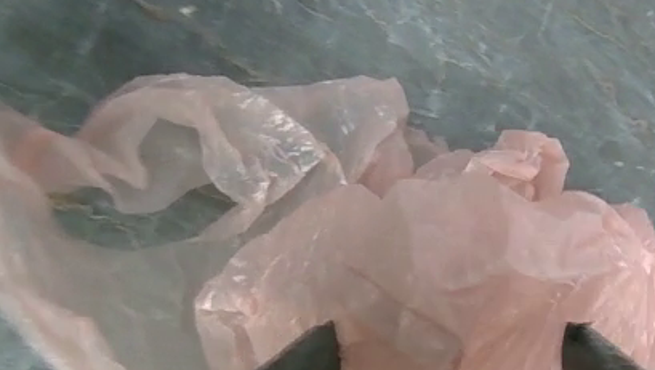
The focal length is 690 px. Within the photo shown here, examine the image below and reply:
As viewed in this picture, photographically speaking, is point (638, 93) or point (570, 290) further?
point (638, 93)

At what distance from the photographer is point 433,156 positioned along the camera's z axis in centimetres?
27.8

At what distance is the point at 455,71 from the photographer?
0.29m

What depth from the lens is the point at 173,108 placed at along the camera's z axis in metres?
0.20

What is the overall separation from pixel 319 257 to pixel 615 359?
0.09 metres

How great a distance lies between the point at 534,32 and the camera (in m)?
0.30

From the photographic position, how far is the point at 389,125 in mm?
215

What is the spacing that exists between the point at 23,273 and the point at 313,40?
13.4cm

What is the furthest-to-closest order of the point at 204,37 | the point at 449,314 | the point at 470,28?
the point at 470,28
the point at 204,37
the point at 449,314

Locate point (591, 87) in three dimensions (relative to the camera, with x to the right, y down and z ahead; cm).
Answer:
(11.8, -4.4, 30.0)

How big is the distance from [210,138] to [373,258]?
61mm

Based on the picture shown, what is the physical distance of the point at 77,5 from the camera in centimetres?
25.7

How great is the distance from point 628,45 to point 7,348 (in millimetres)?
275

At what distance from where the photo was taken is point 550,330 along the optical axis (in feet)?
0.54

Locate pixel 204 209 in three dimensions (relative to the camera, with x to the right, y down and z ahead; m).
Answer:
(-0.042, 0.009, 0.256)

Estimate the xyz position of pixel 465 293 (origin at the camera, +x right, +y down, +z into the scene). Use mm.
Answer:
(33, 26, 163)

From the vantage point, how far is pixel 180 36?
26.4 centimetres

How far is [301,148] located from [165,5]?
9.7cm

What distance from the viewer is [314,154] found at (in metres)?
0.20

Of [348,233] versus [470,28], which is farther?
[470,28]

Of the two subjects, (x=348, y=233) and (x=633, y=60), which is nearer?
(x=348, y=233)

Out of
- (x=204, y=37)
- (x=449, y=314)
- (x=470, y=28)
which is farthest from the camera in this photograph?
(x=470, y=28)

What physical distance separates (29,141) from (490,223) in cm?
11.7
